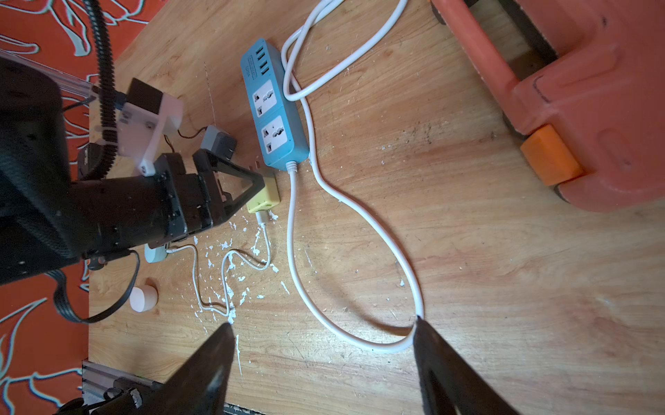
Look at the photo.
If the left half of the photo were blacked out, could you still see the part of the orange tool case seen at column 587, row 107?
Yes

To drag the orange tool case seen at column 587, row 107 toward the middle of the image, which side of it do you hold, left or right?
Left

